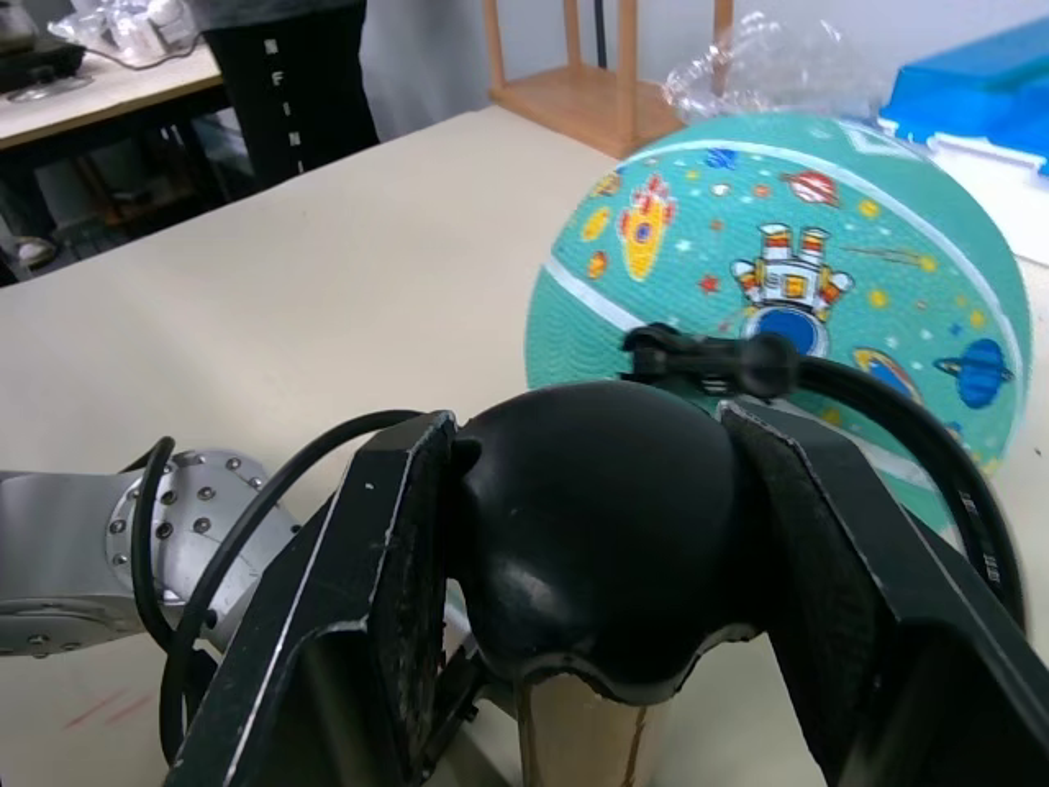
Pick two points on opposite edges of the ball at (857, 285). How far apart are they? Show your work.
True size ≈ 16.0 cm
Opposite edges: (563, 229), (1030, 319)
Size in pixels = √((1030 − 563)² + (319 − 229)²) = 476 px
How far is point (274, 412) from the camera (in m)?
0.401
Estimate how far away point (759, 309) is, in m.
0.183
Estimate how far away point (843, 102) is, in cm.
56.4
